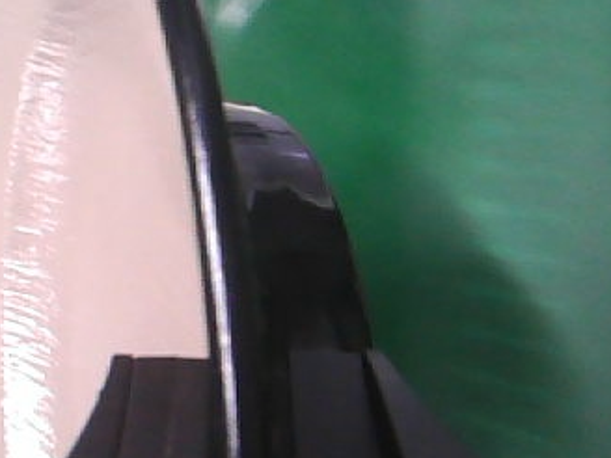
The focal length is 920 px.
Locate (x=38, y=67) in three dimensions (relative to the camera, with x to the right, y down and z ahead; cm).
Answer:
(-6.9, -4.2, 23.2)

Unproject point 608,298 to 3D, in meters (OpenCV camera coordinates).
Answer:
(0.119, 0.027, 0.376)

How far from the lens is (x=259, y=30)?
1.959ft

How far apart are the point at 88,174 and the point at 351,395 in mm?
134

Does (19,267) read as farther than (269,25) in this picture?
No

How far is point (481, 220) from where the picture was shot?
0.429 m

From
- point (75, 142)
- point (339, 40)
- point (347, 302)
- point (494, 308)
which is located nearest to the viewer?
point (347, 302)

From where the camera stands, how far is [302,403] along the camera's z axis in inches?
4.23

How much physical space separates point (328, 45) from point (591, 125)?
19.0cm

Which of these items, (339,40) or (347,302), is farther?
(339,40)

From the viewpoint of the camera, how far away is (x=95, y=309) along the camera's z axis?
22.4 cm

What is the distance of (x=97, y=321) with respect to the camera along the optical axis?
22.3 cm

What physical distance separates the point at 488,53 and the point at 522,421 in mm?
170

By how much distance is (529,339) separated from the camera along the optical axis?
0.399 m

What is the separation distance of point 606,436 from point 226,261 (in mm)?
305

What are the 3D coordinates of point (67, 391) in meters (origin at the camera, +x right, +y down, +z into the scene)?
(-0.060, 0.041, 0.232)

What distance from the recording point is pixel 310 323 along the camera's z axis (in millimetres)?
131

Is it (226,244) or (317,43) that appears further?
(317,43)

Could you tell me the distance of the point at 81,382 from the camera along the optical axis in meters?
0.229

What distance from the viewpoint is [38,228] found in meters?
0.244

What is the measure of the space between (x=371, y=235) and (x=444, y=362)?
3.22 inches

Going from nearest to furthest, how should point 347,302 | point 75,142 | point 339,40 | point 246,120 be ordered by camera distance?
point 347,302
point 246,120
point 75,142
point 339,40

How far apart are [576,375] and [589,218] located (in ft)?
0.208
